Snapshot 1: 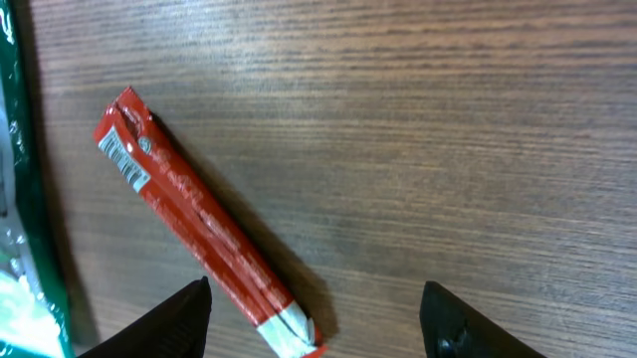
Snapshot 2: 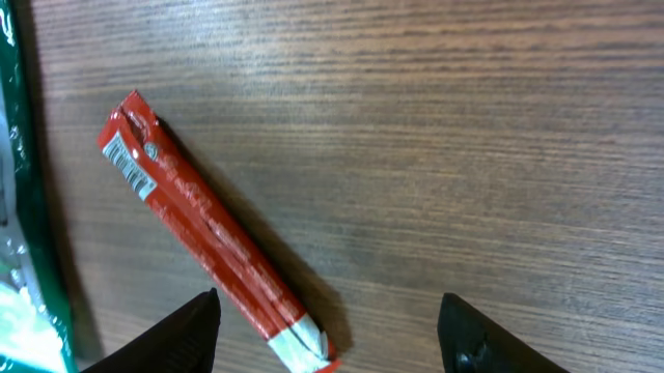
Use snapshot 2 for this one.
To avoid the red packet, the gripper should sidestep right.
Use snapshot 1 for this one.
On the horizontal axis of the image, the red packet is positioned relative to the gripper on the left.
